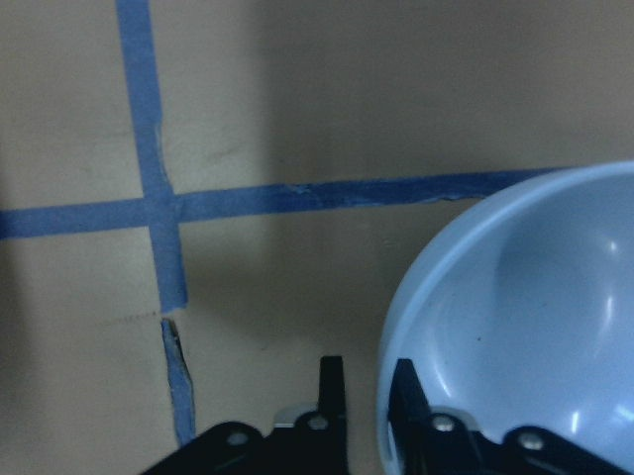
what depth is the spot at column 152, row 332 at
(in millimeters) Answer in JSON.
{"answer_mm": 177}
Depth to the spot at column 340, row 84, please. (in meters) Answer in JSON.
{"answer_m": 0.162}
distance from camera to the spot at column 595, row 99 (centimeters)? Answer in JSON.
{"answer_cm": 17.5}
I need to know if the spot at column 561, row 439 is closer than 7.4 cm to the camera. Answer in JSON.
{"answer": false}
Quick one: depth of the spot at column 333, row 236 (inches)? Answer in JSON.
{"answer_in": 6.9}
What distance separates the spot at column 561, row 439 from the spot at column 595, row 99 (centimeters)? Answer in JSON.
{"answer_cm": 13.1}
